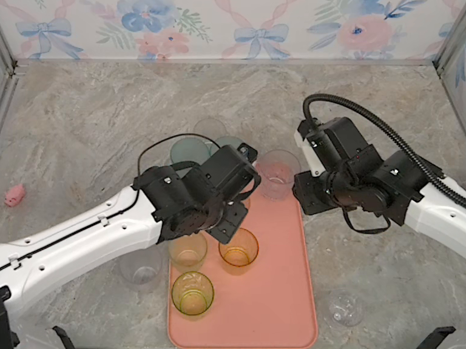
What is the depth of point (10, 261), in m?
0.439
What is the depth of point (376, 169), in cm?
57.2
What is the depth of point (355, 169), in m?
0.603
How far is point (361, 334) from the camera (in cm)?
81.1
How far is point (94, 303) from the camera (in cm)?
84.2
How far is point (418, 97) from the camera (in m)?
1.176
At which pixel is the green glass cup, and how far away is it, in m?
(193, 293), 0.846 m
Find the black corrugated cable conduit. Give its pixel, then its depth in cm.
(363, 114), 56.4 cm
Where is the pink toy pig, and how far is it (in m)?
(13, 197), 0.956 m
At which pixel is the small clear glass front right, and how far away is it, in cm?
(346, 309), 82.4 cm
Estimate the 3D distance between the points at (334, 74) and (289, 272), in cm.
57.4
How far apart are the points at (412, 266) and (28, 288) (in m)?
0.759
